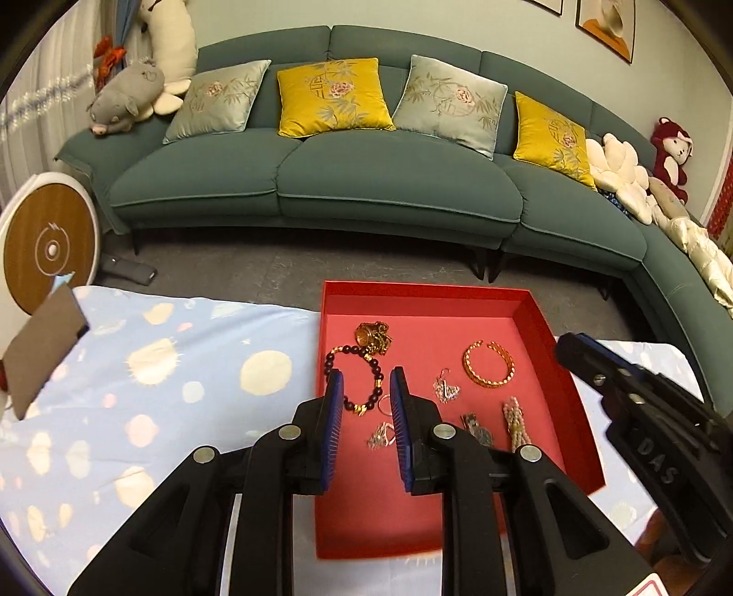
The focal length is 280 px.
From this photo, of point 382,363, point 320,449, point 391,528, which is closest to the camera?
point 320,449

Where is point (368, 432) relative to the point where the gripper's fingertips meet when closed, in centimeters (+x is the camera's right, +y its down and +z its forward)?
(0.0, 7.1, 9.6)

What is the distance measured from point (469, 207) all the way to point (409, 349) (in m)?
0.571

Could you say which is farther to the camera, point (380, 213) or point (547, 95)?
point (547, 95)

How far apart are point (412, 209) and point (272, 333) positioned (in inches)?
21.90

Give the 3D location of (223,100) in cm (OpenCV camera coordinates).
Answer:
(-56.3, -81.0, 77.7)

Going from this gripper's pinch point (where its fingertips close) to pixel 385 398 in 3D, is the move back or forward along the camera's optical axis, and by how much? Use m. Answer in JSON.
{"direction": "forward", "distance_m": 0.119}

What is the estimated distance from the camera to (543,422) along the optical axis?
23.7 centimetres

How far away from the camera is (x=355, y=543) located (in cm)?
15.9

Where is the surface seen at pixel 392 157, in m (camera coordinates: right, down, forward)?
(0.070, -0.431, 0.731)

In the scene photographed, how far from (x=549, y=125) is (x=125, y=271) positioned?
6.006ft

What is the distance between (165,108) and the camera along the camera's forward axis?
2.493 ft

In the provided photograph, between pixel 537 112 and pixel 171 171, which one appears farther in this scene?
pixel 537 112

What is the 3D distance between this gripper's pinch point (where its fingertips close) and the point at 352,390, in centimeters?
12.8

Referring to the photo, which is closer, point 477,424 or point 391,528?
point 391,528

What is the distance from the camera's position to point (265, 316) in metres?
0.297

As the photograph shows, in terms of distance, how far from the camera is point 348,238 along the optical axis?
1.077 meters

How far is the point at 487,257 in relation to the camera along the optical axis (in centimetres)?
97.7

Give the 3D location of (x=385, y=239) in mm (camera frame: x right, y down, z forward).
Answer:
(68, -269, 1093)

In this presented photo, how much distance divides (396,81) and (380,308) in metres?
1.123

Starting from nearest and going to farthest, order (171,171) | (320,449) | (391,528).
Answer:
(320,449)
(391,528)
(171,171)

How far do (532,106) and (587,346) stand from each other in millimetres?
1320

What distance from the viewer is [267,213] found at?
75.5 centimetres

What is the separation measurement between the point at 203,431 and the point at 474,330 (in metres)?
0.303

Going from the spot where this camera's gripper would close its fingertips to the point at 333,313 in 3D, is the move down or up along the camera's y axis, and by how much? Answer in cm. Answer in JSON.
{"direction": "up", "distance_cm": 2.9}

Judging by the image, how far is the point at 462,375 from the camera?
0.896 feet

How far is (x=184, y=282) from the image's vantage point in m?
0.854
